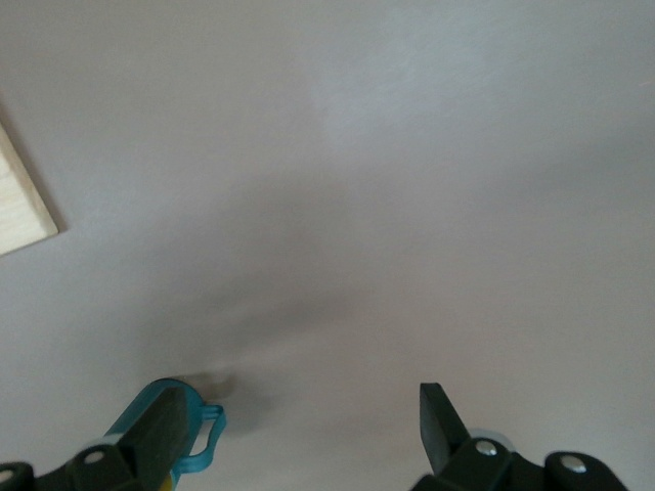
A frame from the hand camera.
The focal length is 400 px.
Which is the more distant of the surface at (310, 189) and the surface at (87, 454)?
the surface at (310, 189)
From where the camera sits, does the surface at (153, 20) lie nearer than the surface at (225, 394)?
yes
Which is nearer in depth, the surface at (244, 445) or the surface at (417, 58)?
the surface at (417, 58)
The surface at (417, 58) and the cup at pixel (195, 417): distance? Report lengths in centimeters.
40.5 cm
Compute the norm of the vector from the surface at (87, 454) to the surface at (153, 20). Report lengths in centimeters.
34.9 cm
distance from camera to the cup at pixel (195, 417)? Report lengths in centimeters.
40.8 cm
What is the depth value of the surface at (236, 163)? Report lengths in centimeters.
36.2 cm
